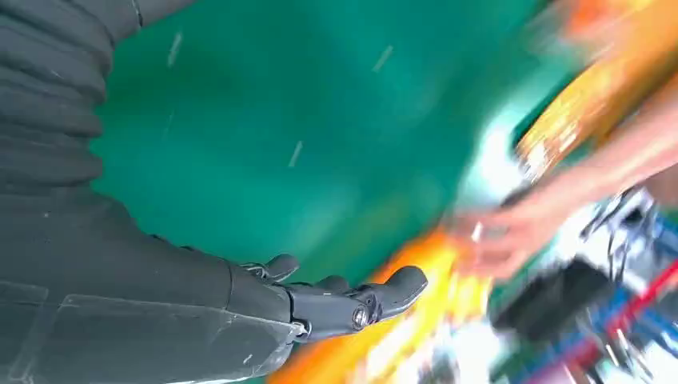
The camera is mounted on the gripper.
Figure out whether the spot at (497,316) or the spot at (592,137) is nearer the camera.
The spot at (592,137).
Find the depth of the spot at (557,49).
Roughly 0.320 m.
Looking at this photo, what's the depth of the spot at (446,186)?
Roughly 0.366 m.
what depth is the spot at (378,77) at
Roughly 0.236 m.
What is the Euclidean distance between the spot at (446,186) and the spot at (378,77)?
Roughly 0.171 m.
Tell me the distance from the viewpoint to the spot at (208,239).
Roughly 0.245 m.
